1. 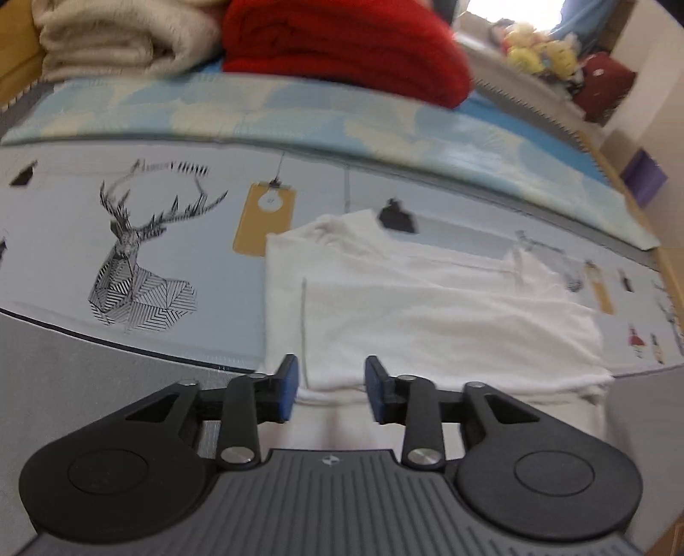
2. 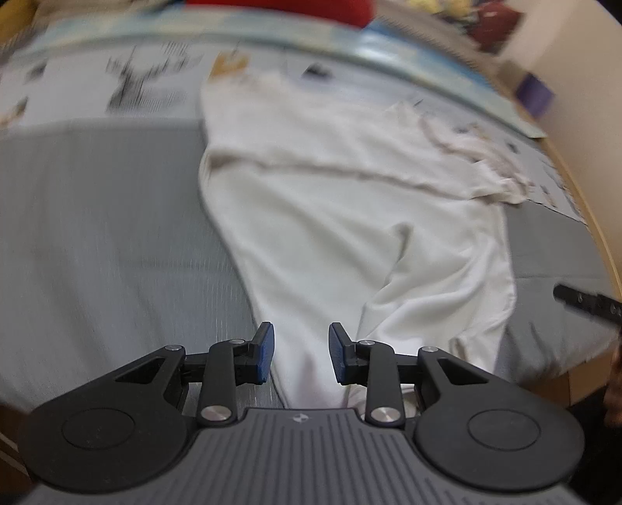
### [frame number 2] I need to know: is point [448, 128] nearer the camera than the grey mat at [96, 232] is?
no

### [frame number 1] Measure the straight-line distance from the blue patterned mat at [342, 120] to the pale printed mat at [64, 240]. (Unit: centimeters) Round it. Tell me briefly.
It comes to 48cm.

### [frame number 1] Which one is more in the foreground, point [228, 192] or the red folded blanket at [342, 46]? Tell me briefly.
Point [228, 192] is the nearer one.

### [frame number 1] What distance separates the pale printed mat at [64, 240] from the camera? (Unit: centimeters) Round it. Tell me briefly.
Estimated at 28cm.

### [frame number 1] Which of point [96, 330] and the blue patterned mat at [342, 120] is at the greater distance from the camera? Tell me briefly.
The more distant is the blue patterned mat at [342, 120].

